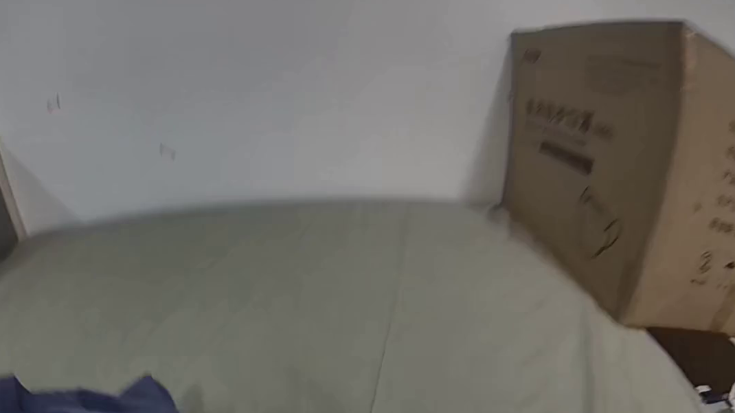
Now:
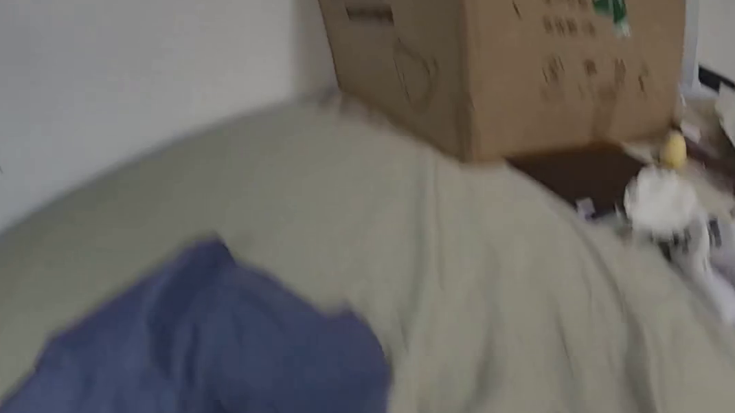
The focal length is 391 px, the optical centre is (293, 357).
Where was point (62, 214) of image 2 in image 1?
[227, 226]
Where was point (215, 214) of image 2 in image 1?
[406, 293]
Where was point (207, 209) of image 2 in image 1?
[397, 284]
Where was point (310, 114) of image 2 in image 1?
[480, 224]
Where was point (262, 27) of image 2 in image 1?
[456, 126]
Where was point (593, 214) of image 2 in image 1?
[706, 396]
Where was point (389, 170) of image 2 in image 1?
[559, 308]
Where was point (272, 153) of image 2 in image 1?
[452, 252]
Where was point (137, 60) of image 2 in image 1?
[338, 112]
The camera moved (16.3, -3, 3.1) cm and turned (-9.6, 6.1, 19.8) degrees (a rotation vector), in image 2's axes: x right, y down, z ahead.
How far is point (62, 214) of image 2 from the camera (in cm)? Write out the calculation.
In image 1: (227, 226)
Lens distortion: too large to triangulate
Depth by eye ≈ 73.5 cm
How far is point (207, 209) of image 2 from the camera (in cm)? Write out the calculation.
In image 1: (397, 284)
Lens distortion: too large to triangulate
Depth by eye ≈ 53.8 cm
